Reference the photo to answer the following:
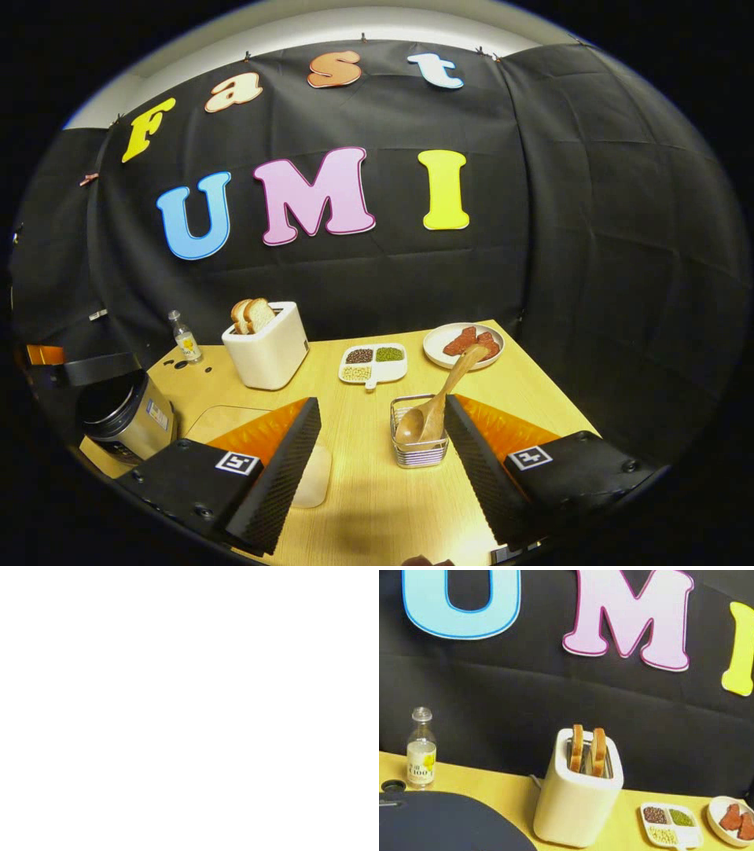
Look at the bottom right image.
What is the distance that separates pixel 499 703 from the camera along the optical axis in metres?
0.772

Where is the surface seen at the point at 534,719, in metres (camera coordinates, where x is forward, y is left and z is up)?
(0.803, 0.084, -0.027)

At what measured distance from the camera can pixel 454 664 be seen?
71.8 centimetres

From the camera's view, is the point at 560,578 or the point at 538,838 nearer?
the point at 538,838

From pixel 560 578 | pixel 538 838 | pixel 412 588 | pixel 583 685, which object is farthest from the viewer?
pixel 583 685

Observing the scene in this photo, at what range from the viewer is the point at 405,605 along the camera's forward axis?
25.50 inches

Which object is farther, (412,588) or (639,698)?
(639,698)

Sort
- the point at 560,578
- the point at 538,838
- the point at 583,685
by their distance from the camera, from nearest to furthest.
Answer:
the point at 538,838, the point at 560,578, the point at 583,685

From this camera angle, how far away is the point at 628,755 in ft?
2.907

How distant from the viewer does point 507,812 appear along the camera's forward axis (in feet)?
1.954

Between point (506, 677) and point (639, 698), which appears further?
point (639, 698)

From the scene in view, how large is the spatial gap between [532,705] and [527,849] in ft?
2.007

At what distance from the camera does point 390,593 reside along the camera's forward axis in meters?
0.629

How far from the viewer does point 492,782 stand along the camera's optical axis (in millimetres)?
692

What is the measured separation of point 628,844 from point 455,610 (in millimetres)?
703

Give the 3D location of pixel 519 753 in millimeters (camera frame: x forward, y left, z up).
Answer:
(821, 124, -130)

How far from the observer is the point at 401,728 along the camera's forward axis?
0.726 meters

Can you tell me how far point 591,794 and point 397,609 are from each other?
641 millimetres

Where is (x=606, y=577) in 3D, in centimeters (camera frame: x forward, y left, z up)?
(74.3, -14.7, 37.2)

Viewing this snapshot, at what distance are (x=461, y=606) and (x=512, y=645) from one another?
0.161 meters

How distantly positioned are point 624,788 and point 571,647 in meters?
0.477

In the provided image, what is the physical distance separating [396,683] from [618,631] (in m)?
0.601

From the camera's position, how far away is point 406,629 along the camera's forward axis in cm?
66.6
